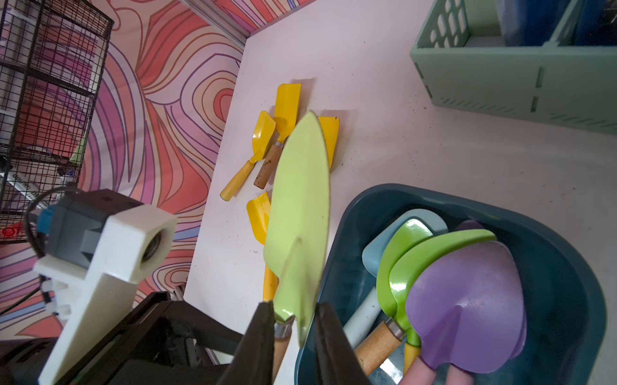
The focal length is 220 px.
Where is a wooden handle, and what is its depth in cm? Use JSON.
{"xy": [234, 185], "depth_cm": 47.4}
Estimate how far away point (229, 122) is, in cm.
59.4
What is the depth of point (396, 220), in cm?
22.3
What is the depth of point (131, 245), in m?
0.107
